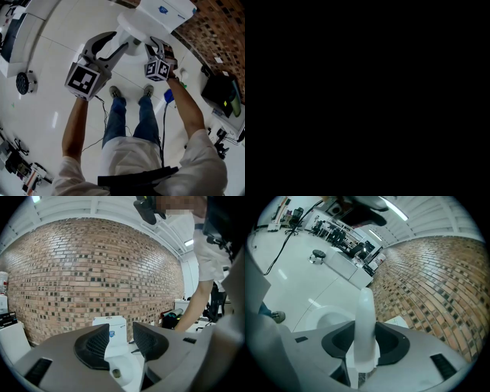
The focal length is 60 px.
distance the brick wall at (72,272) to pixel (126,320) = 93.9 cm
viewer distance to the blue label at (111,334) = 52.3 cm
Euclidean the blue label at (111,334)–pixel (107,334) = 55.3 cm
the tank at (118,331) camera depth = 55.1 cm
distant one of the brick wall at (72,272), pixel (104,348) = the brick wall at (72,272)
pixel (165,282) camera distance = 120.3 cm
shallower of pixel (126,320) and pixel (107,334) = pixel (107,334)
